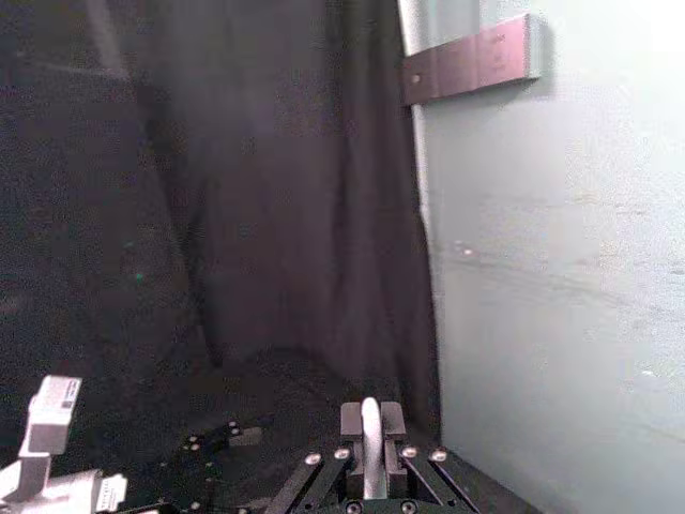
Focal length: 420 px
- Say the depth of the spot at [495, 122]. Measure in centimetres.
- Looks like 73.1 cm.
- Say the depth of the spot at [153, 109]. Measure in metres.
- It's 0.723 m away.
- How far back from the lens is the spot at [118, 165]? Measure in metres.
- 0.715 m from the camera.
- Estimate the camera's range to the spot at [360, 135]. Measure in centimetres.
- Depth: 85.9 cm.
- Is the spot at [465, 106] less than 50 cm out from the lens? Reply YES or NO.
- NO
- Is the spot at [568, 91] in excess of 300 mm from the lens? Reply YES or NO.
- YES
